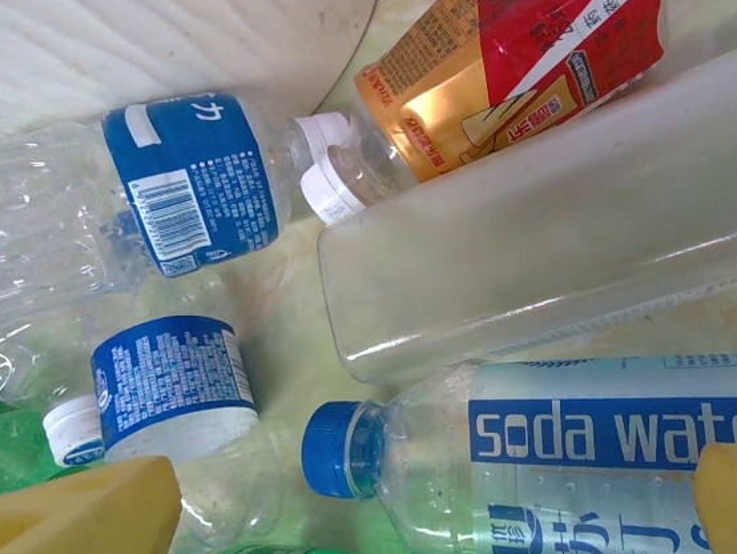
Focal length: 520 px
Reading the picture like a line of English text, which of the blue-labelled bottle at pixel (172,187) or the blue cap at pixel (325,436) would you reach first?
the blue-labelled bottle
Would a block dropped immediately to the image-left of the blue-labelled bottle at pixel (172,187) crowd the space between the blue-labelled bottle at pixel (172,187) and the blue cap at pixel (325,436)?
no
